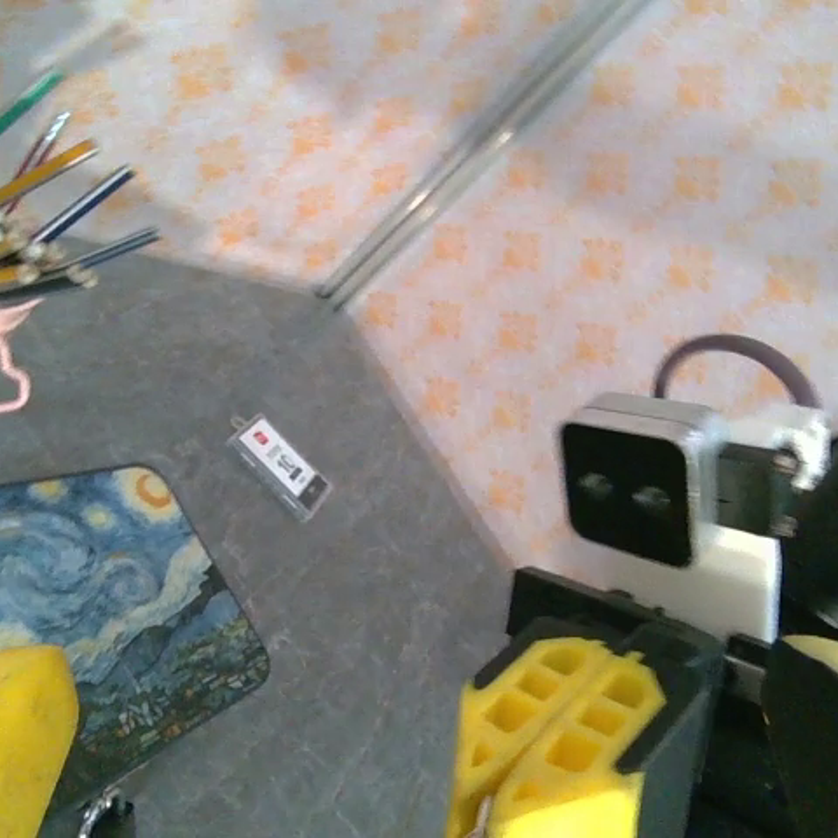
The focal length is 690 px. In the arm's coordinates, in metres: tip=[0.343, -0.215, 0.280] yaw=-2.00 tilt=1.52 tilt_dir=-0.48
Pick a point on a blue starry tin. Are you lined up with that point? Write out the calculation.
Blue starry tin: at (37, 578)
Going straight down, the gripper lands: below the picture
Offset right in the picture ~ -0.026 m
Offset up in the picture ~ 0.138 m
Picture right, in the arm's axes = (cos(yaw), sin(yaw)) = (cos(-2.00), sin(-2.00)) = (-0.416, -0.909)
Picture up, in the arm's axes = (-sin(yaw), cos(yaw)) = (0.909, -0.416)
Move = offset right * picture right + offset up * picture up = -0.026 * (-0.416, -0.909) + 0.138 * (0.909, -0.416) = (0.136, -0.034) m
Goal = tip + move = (0.343, -0.215) + (0.136, -0.034) = (0.479, -0.249) m
Length of the move = sqrt(0.136**2 + (-0.034)**2) = 0.140 m
Lined up (within 0.02 m)? 0.140 >= 0.02, so no
